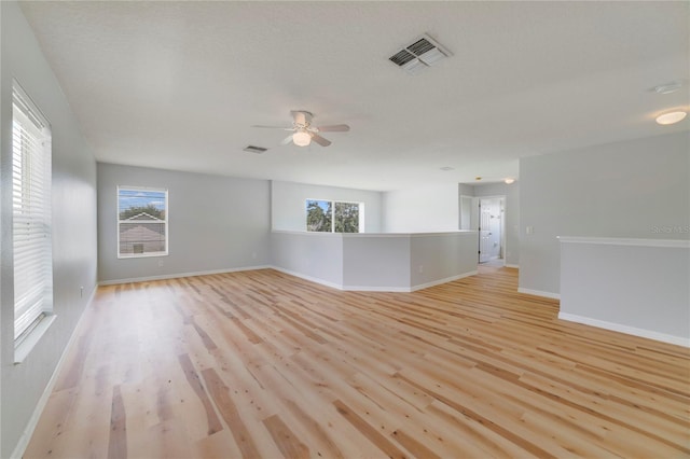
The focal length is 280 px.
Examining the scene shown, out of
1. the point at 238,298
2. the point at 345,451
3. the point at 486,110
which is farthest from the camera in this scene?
the point at 238,298

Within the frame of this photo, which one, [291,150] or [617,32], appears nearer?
[617,32]

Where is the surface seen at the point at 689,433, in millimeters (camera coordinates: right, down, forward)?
(2080, 1234, 1663)

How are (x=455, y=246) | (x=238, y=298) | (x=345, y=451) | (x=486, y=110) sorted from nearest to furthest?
(x=345, y=451) → (x=486, y=110) → (x=238, y=298) → (x=455, y=246)

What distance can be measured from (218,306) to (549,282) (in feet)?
17.9

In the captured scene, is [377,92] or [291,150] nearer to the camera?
[377,92]

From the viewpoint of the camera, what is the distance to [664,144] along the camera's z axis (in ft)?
12.4

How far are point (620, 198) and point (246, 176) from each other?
7.22 meters

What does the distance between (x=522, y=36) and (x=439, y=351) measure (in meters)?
2.64

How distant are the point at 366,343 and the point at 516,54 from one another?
9.26 feet

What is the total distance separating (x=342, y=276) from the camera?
17.0 feet

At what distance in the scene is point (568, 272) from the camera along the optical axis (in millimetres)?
3551

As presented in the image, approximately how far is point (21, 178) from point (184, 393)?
1.82 meters

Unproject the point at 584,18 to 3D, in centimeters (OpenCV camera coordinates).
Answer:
(144, -127, 166)

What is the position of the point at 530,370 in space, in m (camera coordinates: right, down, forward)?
(1.59, 1.20, 2.35)

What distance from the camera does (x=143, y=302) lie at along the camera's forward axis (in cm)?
436

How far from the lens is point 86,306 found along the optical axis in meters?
3.91

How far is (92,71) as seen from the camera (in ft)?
7.36

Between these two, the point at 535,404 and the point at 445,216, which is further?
the point at 445,216

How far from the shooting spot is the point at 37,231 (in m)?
2.05

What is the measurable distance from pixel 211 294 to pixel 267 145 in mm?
2743

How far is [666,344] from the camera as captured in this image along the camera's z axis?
2877mm

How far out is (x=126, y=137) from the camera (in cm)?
390
